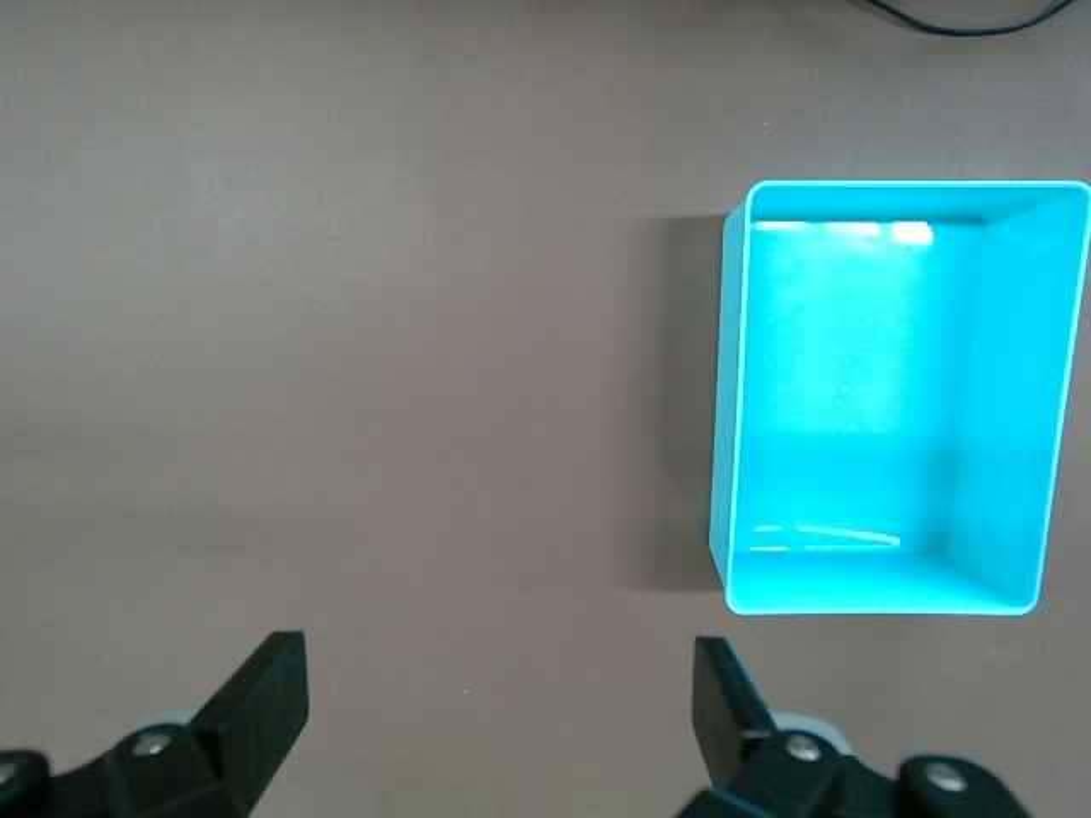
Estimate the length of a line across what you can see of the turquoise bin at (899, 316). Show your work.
Real span ≈ 31.8 cm
Edges: (888, 612), (908, 183)
Apparent span = √((908 - 888)² + (612 - 183)²) = 429 px
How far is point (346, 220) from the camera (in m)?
0.556
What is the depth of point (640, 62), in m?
0.533
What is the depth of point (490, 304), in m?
0.567
